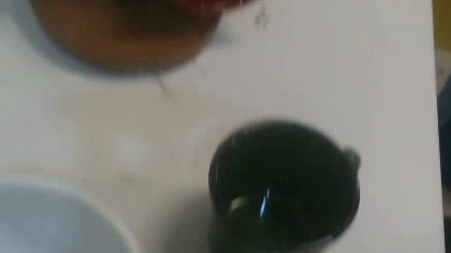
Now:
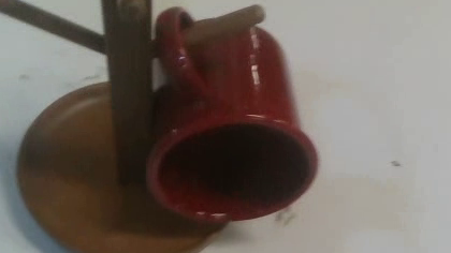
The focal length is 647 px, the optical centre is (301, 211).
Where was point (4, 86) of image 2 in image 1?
out of view
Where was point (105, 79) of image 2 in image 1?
out of view
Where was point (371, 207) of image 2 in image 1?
[330, 7]
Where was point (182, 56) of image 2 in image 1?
out of view
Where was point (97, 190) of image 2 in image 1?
[98, 13]
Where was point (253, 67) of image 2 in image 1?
out of view
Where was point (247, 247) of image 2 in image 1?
[237, 47]
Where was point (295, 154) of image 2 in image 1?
out of view
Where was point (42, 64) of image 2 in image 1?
out of view
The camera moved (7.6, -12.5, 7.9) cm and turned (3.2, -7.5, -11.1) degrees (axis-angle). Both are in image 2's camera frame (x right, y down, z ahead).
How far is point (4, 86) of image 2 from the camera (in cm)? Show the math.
Same point in image 1: out of view, so can't triangulate
Depth by eye ~ 46.0 cm
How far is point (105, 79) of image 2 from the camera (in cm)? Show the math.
Same point in image 1: out of view, so can't triangulate
Depth by eye ~ 48.2 cm
